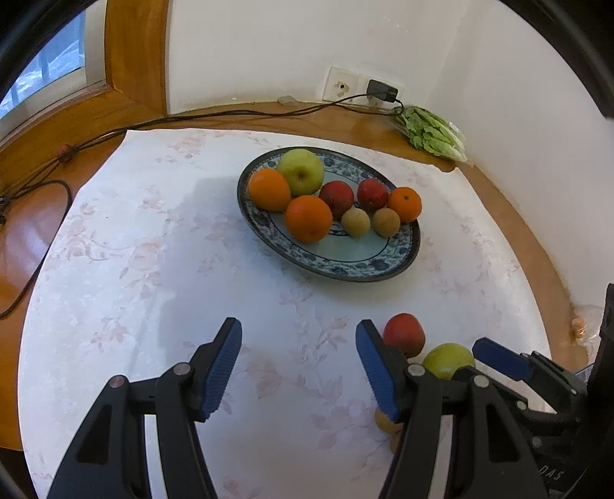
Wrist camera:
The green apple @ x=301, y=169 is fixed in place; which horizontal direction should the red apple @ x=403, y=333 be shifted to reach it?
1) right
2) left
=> 2
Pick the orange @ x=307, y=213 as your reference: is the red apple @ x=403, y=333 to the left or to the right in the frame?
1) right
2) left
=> 1
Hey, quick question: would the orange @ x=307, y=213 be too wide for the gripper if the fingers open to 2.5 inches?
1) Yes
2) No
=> 2
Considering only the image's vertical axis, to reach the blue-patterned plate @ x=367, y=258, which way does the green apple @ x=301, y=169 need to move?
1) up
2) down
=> 2
